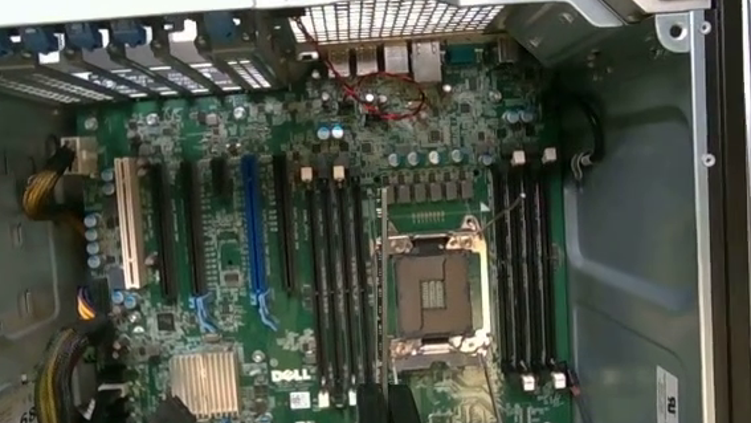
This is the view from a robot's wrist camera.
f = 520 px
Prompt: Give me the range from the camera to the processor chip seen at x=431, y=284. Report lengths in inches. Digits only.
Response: 13.9

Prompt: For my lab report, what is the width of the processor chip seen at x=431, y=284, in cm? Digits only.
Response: 5.0

